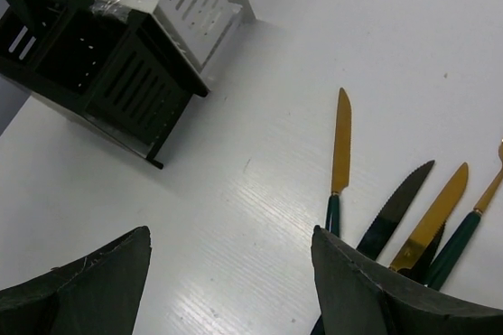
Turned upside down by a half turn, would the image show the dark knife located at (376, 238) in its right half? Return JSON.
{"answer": "no"}
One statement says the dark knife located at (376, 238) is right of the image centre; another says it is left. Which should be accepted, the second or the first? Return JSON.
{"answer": "the first"}
